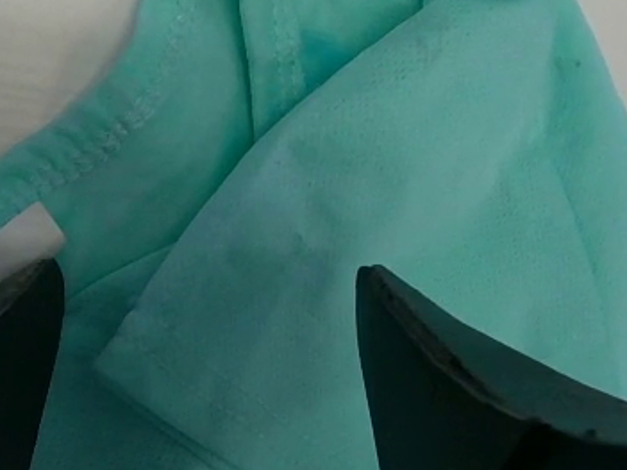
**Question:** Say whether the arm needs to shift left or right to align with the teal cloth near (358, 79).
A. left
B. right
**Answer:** B

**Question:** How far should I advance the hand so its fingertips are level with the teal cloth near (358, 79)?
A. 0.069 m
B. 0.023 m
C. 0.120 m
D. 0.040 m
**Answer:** D

